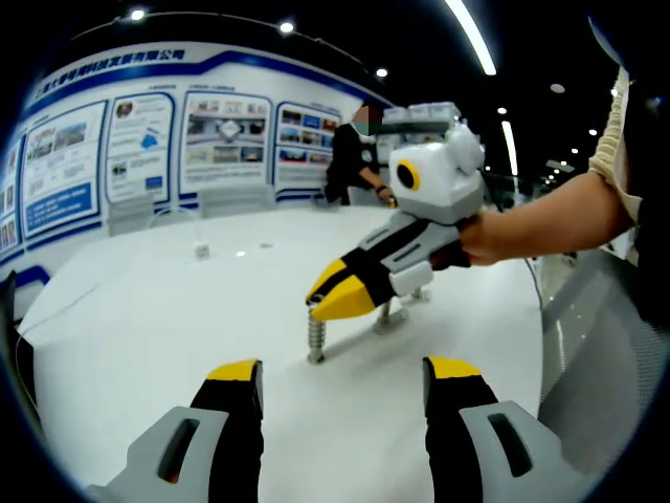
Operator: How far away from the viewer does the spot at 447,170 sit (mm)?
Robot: 144
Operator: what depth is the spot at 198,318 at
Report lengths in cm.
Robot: 23.6
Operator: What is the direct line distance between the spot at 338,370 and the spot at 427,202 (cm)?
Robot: 16.7
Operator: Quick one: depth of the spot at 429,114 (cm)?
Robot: 209.9
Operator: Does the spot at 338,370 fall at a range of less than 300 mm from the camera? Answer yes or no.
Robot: Yes.
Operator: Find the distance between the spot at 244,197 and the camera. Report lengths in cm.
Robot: 106.8
